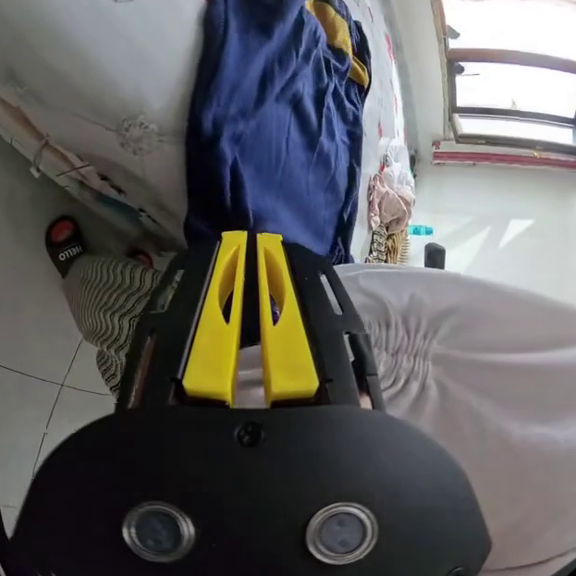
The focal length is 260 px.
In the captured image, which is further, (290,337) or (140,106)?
(140,106)

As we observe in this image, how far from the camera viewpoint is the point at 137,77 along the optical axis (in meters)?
0.121

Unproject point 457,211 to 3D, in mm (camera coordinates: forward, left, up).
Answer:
(2122, -1621, 638)

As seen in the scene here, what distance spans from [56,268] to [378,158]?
1145mm

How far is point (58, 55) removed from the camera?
0.078m

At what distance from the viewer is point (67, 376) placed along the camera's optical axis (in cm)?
70.3

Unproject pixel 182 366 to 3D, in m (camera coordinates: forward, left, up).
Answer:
(0.068, 0.028, -0.023)

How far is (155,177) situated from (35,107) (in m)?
0.138

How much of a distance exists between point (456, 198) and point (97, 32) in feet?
9.207

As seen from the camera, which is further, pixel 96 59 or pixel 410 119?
pixel 410 119

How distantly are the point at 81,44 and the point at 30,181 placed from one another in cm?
74.2

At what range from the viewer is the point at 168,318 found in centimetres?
7.8

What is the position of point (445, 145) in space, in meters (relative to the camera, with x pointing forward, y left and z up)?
(2.025, -1.573, 1.270)

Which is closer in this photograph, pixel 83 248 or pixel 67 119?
pixel 67 119

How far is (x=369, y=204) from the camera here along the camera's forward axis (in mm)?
750

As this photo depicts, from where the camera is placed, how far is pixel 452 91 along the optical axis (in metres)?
1.679

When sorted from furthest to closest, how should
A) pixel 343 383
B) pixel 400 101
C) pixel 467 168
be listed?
pixel 467 168 → pixel 400 101 → pixel 343 383

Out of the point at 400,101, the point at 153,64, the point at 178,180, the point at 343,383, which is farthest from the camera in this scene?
the point at 400,101

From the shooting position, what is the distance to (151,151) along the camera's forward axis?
0.540 feet

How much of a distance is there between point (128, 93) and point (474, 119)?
2.989 metres

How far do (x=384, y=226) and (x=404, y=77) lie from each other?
163.6cm

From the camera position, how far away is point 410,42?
1.264 metres

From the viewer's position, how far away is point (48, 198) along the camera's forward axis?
1.763ft
